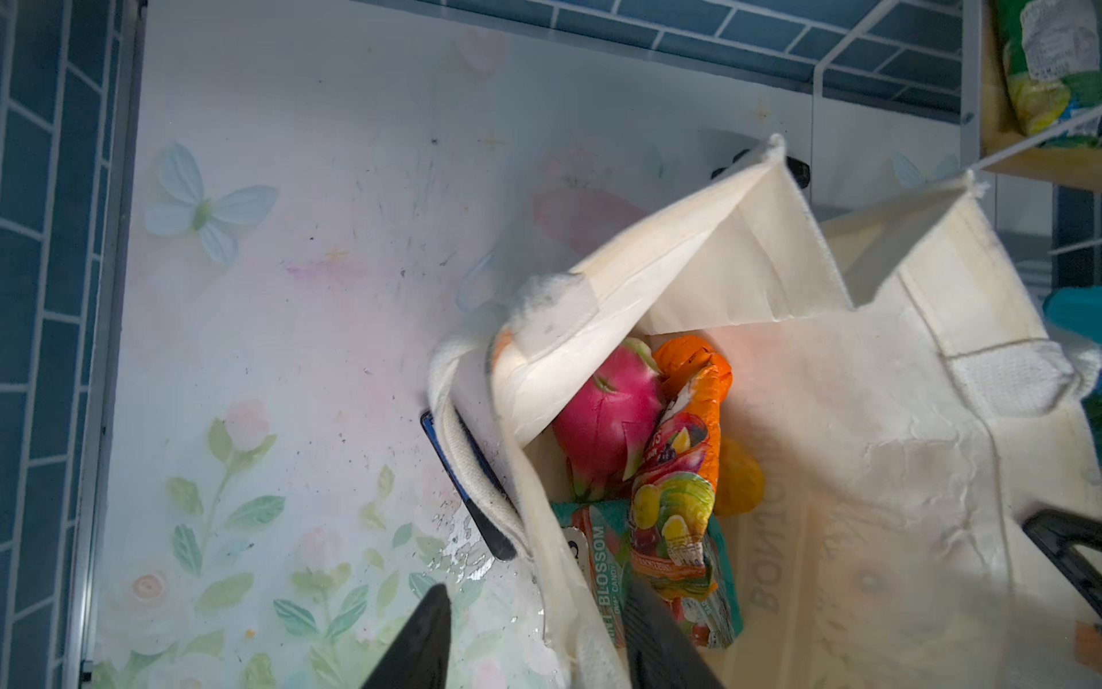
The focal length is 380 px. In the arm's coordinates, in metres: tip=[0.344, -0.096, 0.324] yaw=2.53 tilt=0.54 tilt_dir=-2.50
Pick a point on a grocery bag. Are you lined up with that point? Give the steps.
Grocery bag: at (904, 412)
Going straight down, the gripper lands at: (477, 442)
Offset right in the image ≈ 0.227 m
Offset up in the image ≈ 0.037 m
Image right, in the arm's axes = (cos(yaw), sin(yaw)) = (cos(2.53), sin(2.53)) = (-0.819, 0.574)
Image up, in the arm's axes = (-sin(yaw), cos(yaw)) = (-0.574, -0.819)
Move = offset right × image right + offset up × image up = 0.227 × (-0.819, 0.574) + 0.037 × (-0.574, -0.819) = (-0.207, 0.100) m
New position = tip + move = (0.344, -0.096) + (-0.207, 0.100) = (0.137, 0.004) m
Length of the move = √((-0.207)² + 0.100²) = 0.230 m
Lined up (within 0.02 m)? 0.230 ≥ 0.02, so no
